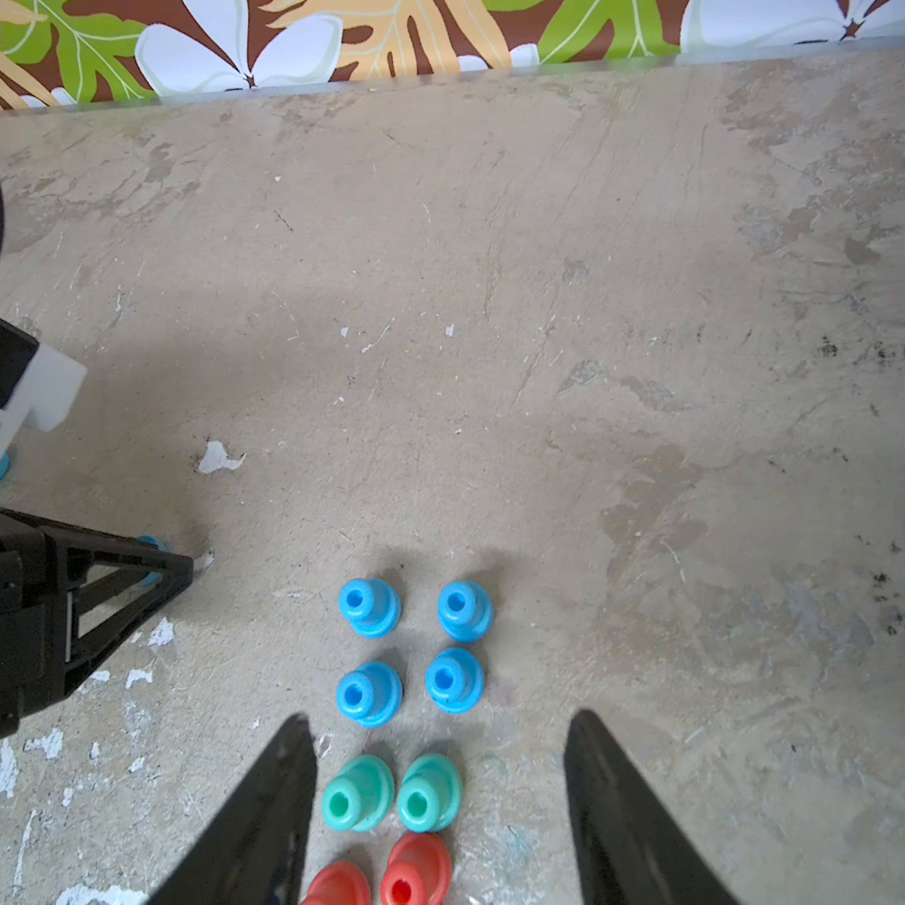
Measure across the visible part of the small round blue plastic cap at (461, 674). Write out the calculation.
Real size ~ 2.7 cm
Opposite edges: (434, 702), (477, 660)
Size in pixels = sqrt((477 - 434)**2 + (702 - 660)**2) = 60 px
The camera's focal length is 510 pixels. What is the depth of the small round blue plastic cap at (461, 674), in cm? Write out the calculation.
Distance = focal length * real size / size in pixels = 510 * 2.7 / 60 = 22.9 cm
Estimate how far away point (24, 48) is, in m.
0.517
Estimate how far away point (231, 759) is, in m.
0.249
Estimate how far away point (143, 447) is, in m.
0.333
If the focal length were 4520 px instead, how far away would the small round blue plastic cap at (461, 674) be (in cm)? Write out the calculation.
Distance = focal length * real size / size in pixels = 4520 * 2.7 / 60 = 203.4 cm
